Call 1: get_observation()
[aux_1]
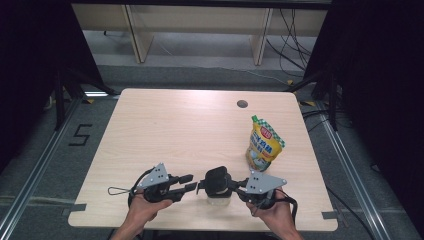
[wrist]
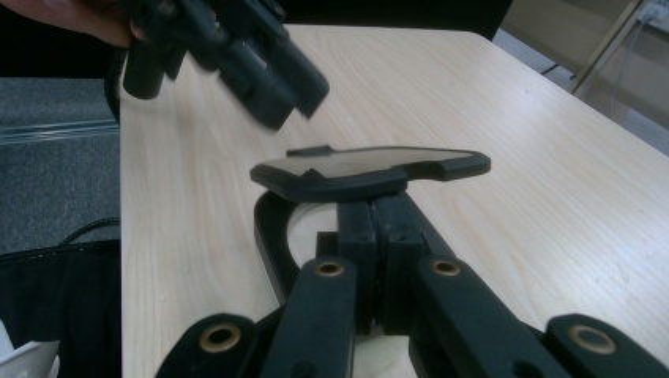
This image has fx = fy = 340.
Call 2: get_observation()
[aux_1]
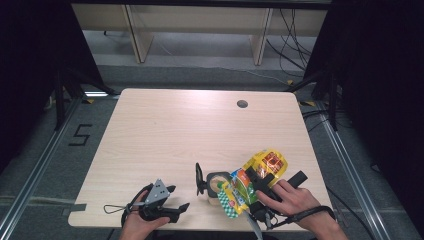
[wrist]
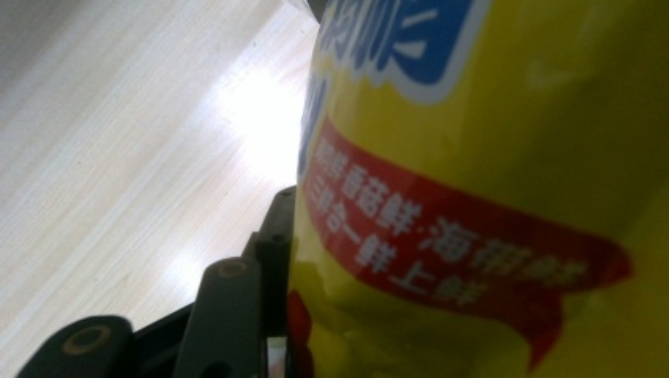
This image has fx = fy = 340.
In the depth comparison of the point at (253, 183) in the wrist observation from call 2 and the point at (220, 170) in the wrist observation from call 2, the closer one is the point at (220, 170) in the wrist observation from call 2.
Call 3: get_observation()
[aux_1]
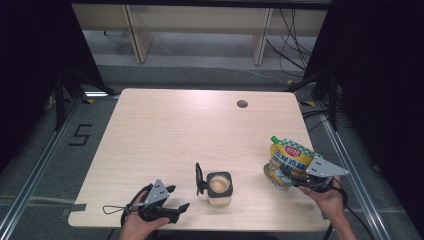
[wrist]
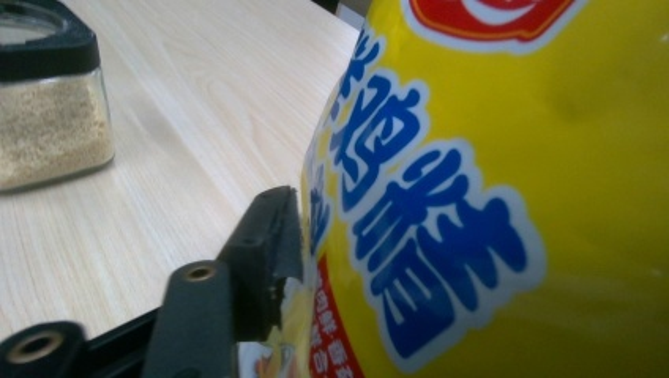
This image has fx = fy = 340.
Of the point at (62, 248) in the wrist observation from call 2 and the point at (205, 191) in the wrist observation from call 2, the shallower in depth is the point at (62, 248) in the wrist observation from call 2.
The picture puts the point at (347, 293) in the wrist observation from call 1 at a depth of 62 millimeters.
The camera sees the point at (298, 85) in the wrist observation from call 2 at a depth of 303 millimeters.
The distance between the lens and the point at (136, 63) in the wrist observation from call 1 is 229 millimeters.
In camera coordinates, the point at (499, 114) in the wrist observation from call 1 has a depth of 418 millimeters.
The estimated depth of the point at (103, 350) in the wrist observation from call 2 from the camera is 59 millimeters.
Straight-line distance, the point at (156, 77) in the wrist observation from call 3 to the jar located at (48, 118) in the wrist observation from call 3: 151 millimeters.
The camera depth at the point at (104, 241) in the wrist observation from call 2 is 234 millimeters.
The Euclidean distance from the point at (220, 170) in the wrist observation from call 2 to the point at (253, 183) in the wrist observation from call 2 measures 63 millimeters.
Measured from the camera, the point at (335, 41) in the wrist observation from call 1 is 484 millimeters away.
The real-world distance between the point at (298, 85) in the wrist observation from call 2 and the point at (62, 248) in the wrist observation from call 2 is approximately 208 millimeters.
